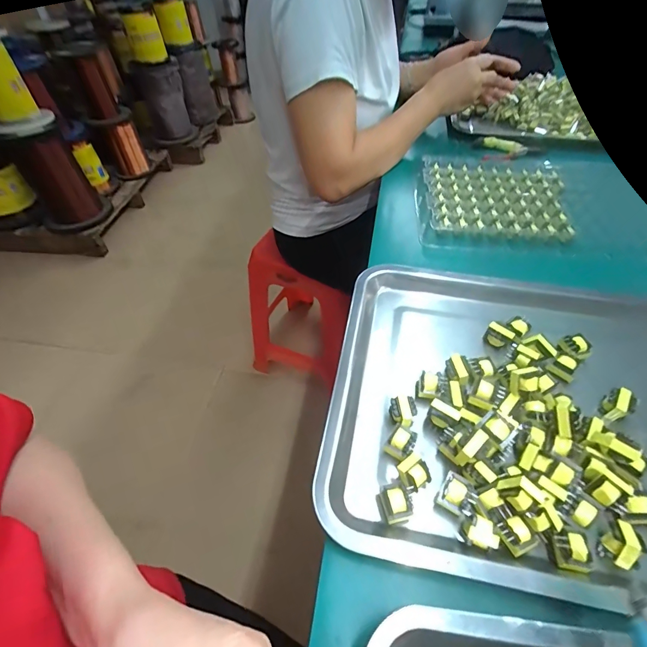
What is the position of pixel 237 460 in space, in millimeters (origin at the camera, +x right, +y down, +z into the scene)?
(-342, 544, 1463)

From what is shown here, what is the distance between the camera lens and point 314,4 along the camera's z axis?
18.66 inches

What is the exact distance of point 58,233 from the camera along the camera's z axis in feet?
7.013

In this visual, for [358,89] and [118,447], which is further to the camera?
[118,447]

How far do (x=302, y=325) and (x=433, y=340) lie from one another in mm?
1145

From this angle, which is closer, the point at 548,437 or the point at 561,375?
the point at 548,437

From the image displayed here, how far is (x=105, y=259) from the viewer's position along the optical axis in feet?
7.258

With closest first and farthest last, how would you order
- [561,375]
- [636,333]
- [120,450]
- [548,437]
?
[548,437], [561,375], [636,333], [120,450]

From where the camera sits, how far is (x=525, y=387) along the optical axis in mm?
312

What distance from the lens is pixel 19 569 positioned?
0.677 feet

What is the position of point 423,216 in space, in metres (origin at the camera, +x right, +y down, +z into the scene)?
(0.139, -0.149, 0.512)

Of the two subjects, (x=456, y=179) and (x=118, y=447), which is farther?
(x=118, y=447)

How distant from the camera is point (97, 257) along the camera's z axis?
2.213 m

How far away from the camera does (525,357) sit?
0.343 meters

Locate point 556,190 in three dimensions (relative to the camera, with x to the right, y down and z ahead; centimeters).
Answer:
(34.7, -19.8, 54.7)

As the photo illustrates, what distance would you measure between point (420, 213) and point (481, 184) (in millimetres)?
123

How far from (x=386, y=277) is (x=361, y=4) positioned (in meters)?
0.375

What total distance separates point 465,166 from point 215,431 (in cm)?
130.1

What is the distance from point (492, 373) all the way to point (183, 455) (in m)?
1.421

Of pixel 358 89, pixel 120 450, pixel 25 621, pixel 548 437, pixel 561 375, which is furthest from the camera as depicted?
pixel 120 450

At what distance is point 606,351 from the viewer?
374 mm

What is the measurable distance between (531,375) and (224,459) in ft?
4.531

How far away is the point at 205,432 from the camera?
146.8cm
